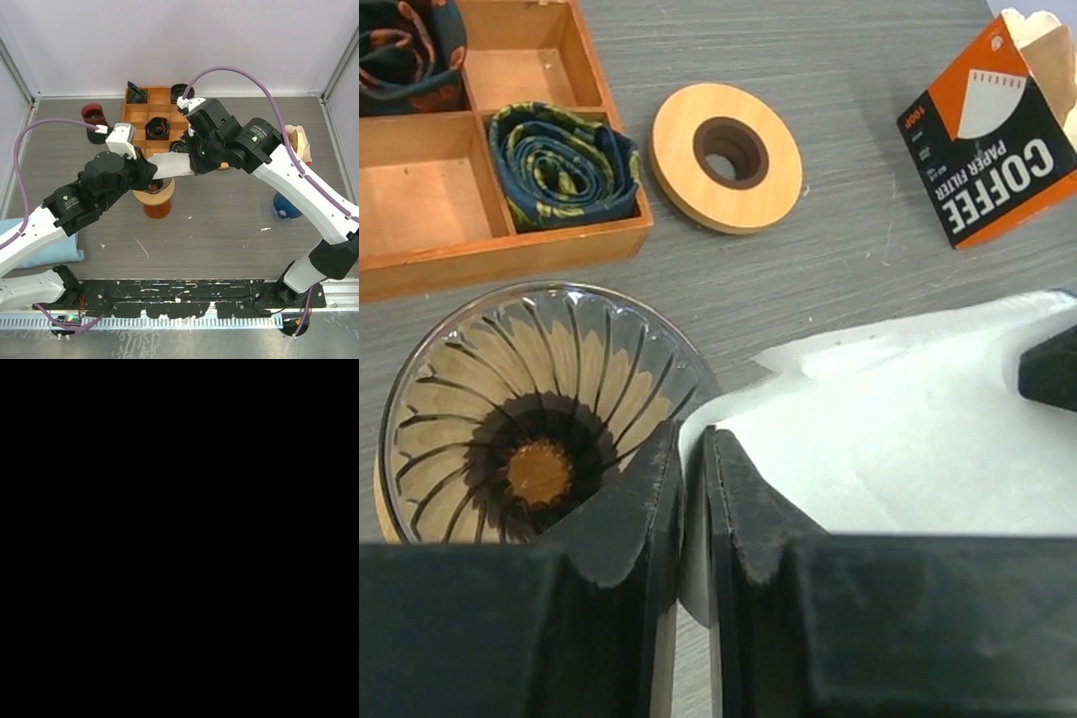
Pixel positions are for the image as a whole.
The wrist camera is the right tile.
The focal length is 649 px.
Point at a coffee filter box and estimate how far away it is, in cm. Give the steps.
Location: (999, 142)
Opposite edges: (966, 47), (1044, 210)
Span in the image = √((1044 - 966)² + (210 - 47)²) = 181 px
True span ≈ 14.2 cm
Distance from the camera = focal length · true span / span in the image = 649 · 14.2 / 181 = 50.9 cm
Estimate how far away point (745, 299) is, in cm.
47.3
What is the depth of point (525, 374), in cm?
23.8
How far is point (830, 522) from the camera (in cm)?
16.1
